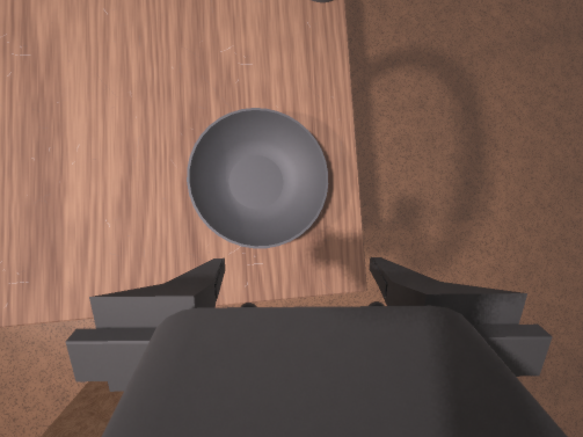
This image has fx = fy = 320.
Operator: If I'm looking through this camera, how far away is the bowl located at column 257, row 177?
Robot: 0.43 m.
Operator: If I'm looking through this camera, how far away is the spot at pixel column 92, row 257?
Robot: 0.39 m.
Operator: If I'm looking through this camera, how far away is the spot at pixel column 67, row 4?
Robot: 0.39 m.
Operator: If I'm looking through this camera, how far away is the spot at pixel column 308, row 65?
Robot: 0.46 m.
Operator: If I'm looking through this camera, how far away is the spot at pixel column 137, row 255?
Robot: 0.40 m.
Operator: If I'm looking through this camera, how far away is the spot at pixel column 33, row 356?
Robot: 1.16 m.
